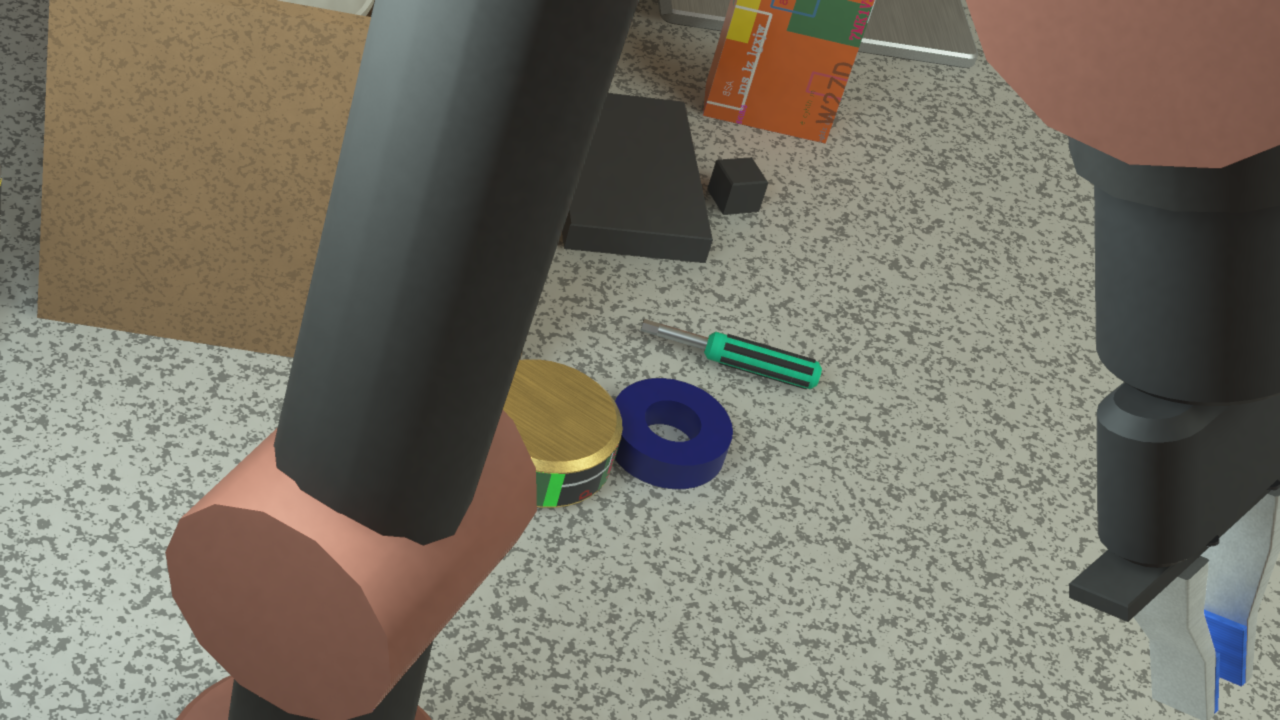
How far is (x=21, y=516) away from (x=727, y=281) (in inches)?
17.97

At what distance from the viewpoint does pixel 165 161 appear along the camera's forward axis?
1.056m

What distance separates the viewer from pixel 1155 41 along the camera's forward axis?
49.5 cm

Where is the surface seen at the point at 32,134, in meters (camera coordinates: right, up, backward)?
(-0.360, 0.133, -1.237)

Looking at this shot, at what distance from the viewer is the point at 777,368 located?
121.1 centimetres

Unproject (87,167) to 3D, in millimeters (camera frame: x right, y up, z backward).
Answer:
(-280, 98, -1059)

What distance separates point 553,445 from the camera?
3.581ft

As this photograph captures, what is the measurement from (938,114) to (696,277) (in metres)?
0.288

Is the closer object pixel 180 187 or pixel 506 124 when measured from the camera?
pixel 506 124

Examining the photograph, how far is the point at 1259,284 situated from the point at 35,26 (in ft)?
3.147

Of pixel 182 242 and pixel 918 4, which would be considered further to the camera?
pixel 918 4

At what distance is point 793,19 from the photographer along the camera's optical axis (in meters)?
1.349

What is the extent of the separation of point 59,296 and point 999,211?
24.51 inches

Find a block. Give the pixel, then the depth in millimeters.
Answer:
(737, 186), 1313 millimeters

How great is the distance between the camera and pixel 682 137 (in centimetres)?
134.5

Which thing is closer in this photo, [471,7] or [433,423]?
[471,7]

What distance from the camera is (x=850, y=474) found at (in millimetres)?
1177

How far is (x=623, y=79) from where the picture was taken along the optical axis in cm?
141.5

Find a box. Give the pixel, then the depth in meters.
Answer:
(640, 185), 1.298 meters
